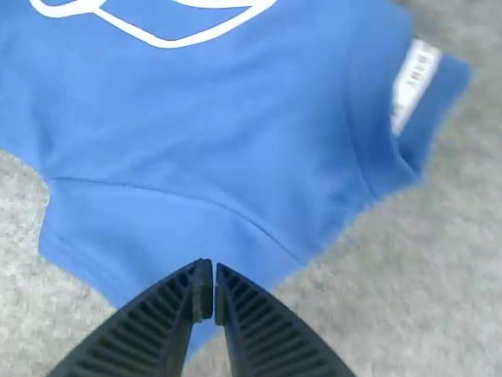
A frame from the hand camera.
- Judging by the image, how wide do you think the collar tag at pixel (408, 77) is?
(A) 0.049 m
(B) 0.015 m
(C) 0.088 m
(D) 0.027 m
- B
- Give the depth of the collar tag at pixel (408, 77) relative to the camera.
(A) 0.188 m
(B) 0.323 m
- A
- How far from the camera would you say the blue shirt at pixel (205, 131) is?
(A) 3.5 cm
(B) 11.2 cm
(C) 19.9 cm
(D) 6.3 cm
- C
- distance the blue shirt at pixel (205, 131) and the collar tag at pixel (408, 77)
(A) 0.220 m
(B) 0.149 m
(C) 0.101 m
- C
